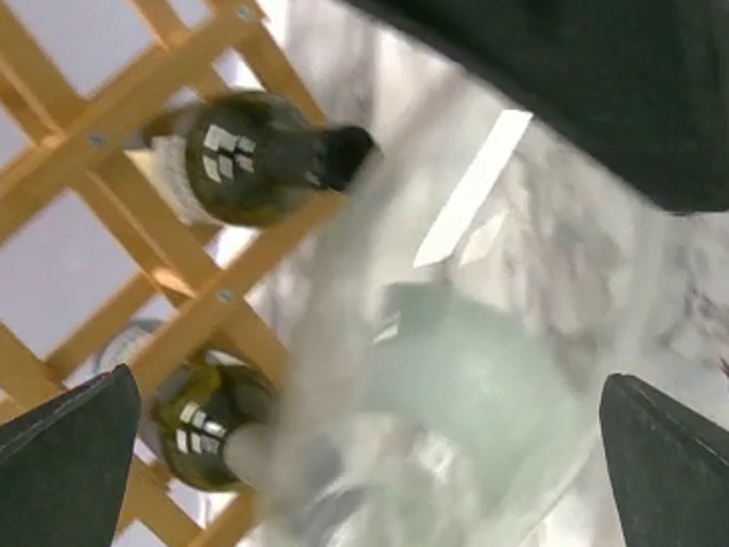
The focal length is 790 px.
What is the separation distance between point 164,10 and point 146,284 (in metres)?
0.18

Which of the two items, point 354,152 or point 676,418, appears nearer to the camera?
point 676,418

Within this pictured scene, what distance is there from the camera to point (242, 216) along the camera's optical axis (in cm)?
41.6

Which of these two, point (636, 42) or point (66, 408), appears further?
point (66, 408)

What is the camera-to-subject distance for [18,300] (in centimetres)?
63.3

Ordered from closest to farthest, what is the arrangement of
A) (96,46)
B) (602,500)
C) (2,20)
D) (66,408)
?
(66,408)
(602,500)
(2,20)
(96,46)

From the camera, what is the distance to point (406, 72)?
0.44 meters

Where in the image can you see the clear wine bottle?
(438, 466)

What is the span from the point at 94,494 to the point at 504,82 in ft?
0.30

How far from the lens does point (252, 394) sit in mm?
435

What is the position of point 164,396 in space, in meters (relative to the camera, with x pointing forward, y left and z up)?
(0.439, 0.111, -0.069)

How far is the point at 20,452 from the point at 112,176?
319 millimetres

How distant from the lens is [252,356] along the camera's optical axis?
0.45m

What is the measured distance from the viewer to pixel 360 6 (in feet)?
0.36

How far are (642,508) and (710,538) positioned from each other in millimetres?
27

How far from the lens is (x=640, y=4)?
0.10 metres

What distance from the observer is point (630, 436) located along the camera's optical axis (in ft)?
0.43

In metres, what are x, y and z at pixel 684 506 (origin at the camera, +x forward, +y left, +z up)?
(0.105, -0.044, -0.032)
